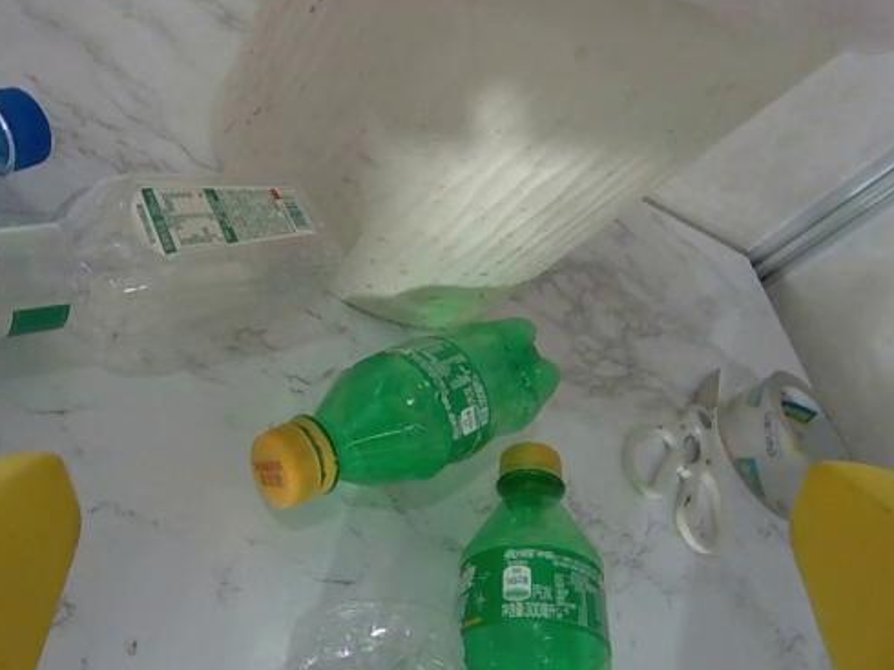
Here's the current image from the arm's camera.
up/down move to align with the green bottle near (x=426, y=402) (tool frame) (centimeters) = 12 down
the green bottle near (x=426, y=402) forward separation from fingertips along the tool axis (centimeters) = 16
